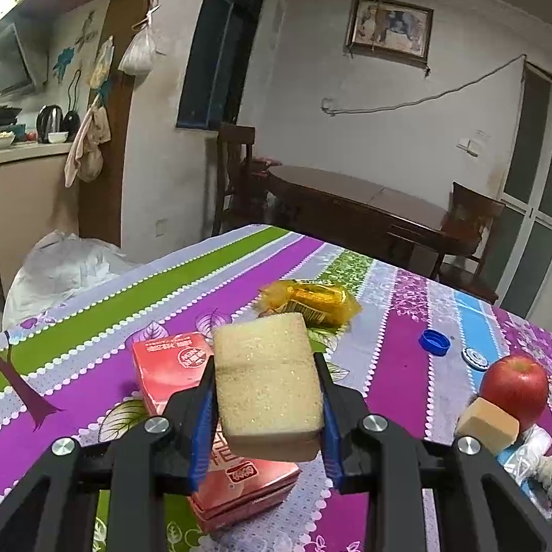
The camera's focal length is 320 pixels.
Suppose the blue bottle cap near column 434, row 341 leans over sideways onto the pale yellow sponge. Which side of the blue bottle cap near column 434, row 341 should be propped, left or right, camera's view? Left
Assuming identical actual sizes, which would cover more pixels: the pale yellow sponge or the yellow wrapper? The pale yellow sponge
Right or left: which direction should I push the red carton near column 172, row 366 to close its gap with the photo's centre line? Right
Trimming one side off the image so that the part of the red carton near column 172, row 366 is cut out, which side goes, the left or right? Left
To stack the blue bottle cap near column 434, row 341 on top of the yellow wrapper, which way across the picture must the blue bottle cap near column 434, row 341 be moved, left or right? Left
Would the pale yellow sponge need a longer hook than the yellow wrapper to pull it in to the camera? No
